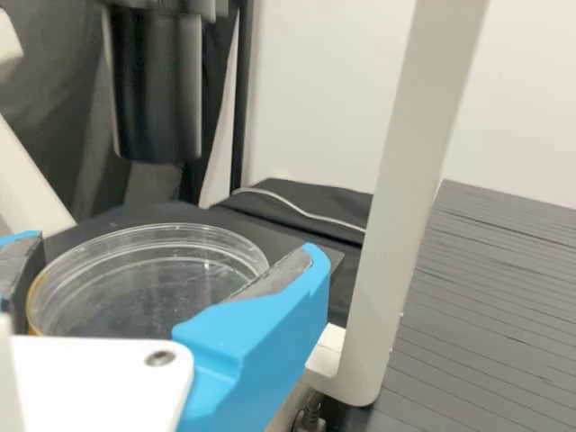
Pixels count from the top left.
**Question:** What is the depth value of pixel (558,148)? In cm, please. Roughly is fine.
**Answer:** 71 cm

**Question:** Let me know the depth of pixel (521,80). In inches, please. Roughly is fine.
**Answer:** 27 in

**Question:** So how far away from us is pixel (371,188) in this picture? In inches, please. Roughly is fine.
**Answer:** 36 in

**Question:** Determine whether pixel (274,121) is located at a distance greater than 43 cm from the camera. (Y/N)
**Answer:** Y

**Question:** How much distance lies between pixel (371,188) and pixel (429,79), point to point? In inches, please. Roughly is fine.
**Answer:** 30 in

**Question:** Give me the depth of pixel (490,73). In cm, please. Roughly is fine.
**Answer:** 71 cm

